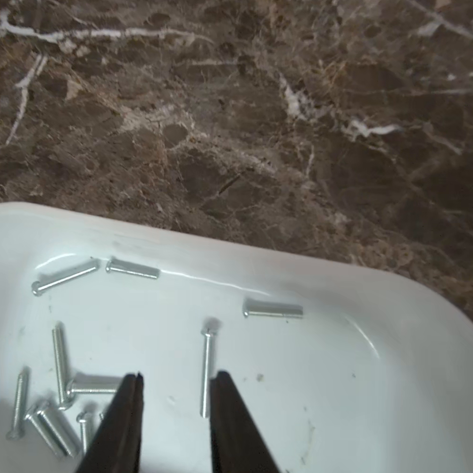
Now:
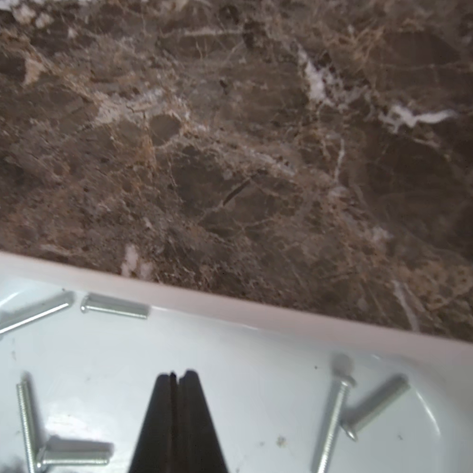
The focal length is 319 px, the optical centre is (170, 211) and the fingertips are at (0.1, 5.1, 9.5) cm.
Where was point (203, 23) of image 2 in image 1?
[207, 55]
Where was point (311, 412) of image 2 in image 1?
[283, 353]
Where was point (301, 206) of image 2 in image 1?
[279, 196]
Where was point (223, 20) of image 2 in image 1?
[222, 54]
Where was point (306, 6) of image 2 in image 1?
[286, 44]
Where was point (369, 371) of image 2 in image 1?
[327, 317]
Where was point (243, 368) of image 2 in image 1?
[231, 320]
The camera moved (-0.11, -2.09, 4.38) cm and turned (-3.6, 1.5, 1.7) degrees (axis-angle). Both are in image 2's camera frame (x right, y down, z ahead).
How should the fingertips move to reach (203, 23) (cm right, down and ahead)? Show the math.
In image 1: (207, 55)
Lens distortion: small
With the camera's turn undone = (207, 55) rotated by (3.6, -1.5, -1.7) degrees = (195, 29)
Disparity in x = 195 - 203 = -8 px, too small to triangulate
Depth ≈ 17.3 cm
Right of the camera ≈ 1.8 cm
Down from the camera ≈ -9.5 cm
Offset = (right, down, depth) - fingertips = (1.8, -9.5, 17.3) - (0.1, 5.1, 9.5) = (1.7, -14.6, 7.8) cm
Between the fingers? no
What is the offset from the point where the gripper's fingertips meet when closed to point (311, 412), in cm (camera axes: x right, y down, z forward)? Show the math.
In image 1: (283, 353)
Lens distortion: small
With the camera's turn undone = (283, 353) rotated by (3.6, -1.5, -1.7) degrees = (275, 325)
Disparity in y = 325 - 412 = -87 px
Pixels from centre = 325 - 211 = 114 px
Depth = (focal length × move down - pixels from centre × move ahead) / disparity = (319 × (-2.09) - 114 × 4.38) / (-87) = (-666.71 - 499.32) / (-87) = -1166.03 / (-87) = 13.4 cm
Right of the camera ≈ 5.9 cm
Down from the camera ≈ 7.9 cm
Offset = (right, down, depth) - fingertips = (5.9, 7.9, 13.4) - (0.1, 5.1, 9.5) = (5.8, 2.8, 3.9) cm
Between the fingers? no
